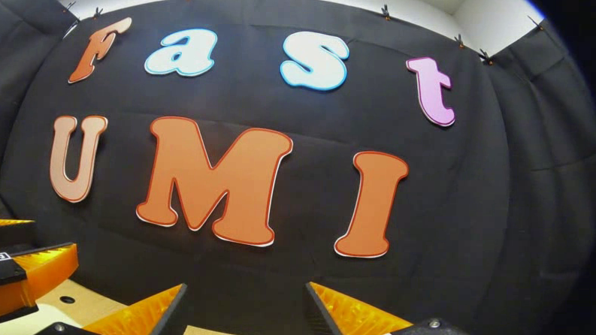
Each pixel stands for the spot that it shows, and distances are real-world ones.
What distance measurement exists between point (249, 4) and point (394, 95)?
1.897ft

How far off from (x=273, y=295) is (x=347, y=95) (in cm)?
60.8

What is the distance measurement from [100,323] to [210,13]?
0.907 meters

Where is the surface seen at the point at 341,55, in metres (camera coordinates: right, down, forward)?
(0.143, -0.363, 0.627)

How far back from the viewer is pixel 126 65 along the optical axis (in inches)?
22.01

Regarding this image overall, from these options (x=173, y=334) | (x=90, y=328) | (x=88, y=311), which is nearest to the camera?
(x=90, y=328)

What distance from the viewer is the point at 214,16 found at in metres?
0.621

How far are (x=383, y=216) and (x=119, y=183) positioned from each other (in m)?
0.683

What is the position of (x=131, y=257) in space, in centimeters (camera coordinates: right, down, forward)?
(-43.2, 27.4, 49.1)

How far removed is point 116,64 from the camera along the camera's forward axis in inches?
21.88

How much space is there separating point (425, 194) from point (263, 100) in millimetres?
507

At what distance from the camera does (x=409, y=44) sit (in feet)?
2.225

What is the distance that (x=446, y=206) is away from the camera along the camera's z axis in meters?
0.596

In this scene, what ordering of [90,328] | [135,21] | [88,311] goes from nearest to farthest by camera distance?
[90,328] → [88,311] → [135,21]

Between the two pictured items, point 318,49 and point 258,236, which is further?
point 318,49

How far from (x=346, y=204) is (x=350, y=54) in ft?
1.570

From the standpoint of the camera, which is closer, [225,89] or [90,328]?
[90,328]

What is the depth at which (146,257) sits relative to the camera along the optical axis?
49.6 centimetres

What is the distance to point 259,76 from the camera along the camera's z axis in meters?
0.584

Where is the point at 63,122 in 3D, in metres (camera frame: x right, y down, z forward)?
(-0.732, -0.188, 0.487)

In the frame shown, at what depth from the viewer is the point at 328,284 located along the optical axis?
540mm

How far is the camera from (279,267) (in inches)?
20.82
